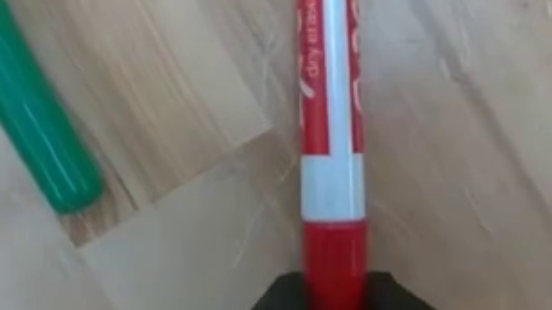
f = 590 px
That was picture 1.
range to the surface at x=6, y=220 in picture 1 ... 104 millimeters.
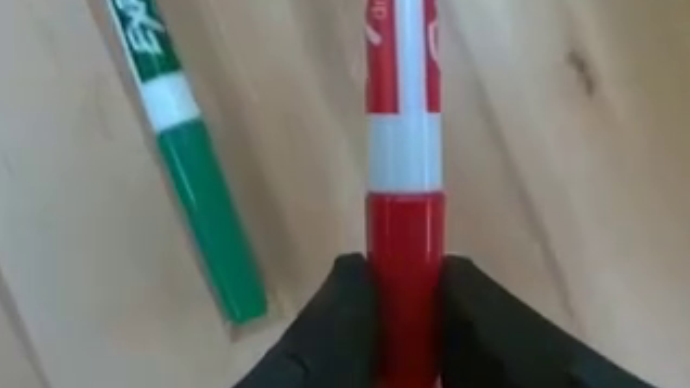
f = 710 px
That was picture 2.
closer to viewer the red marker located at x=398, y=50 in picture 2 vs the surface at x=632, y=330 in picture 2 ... The red marker located at x=398, y=50 in picture 2.
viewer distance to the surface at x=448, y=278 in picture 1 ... 103 millimeters.
